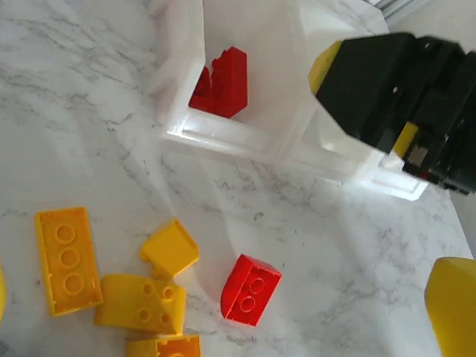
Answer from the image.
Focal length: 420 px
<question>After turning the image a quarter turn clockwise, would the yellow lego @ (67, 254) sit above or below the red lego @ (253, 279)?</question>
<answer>above</answer>
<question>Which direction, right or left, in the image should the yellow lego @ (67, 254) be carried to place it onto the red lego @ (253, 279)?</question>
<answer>right</answer>
